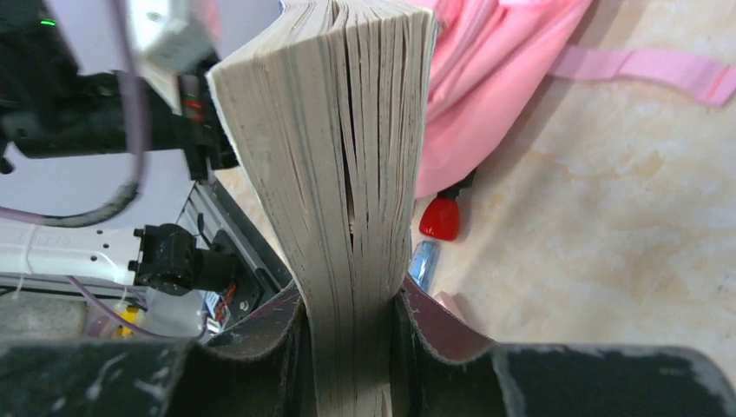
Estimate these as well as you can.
When the point at (194,336) and the point at (486,382) are compared by camera distance, the farther is the point at (194,336).
When the point at (25,29) and the point at (706,44) are compared by camera distance, the farther is the point at (706,44).
When the point at (601,134) and the point at (271,288) are compared by camera distance, the farther is the point at (271,288).
The depth at the point at (561,261) is 283 millimeters.
The vector from the point at (706,44) to the point at (271,288) has a length of 509 millimeters.
